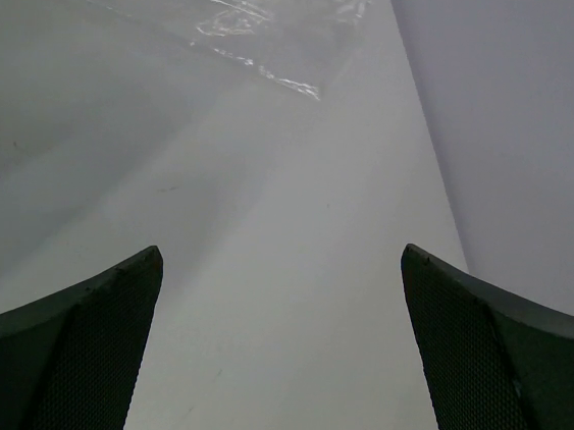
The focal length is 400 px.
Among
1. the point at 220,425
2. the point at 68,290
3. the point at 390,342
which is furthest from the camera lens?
the point at 390,342

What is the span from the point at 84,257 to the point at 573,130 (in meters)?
0.46

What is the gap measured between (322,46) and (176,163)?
6.60 inches

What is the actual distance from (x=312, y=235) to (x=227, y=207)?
0.09 metres

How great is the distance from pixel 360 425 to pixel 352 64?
1.046ft

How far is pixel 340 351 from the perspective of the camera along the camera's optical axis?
1.090ft

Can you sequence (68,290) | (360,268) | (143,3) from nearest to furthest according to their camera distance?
(68,290) → (143,3) → (360,268)

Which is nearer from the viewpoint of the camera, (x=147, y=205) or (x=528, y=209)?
(x=147, y=205)

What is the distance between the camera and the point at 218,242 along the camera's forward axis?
234 millimetres

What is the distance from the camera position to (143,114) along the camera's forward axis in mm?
197

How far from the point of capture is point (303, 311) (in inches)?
11.62

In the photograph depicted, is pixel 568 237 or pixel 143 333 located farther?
pixel 568 237

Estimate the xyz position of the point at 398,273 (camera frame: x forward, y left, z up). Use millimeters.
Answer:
(413, -115, -60)

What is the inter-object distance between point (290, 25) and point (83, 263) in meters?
0.21

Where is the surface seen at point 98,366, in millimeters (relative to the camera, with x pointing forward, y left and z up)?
(100, 47, -38)

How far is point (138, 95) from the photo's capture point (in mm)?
195

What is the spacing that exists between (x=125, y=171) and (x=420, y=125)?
0.36 m

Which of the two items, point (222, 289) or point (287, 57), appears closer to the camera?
point (222, 289)

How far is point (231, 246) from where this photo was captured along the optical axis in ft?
0.79

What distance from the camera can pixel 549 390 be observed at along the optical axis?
0.226 feet

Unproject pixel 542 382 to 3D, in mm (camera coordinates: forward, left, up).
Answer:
(70, -45, -30)

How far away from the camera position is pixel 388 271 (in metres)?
0.40

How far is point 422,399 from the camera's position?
0.46 meters
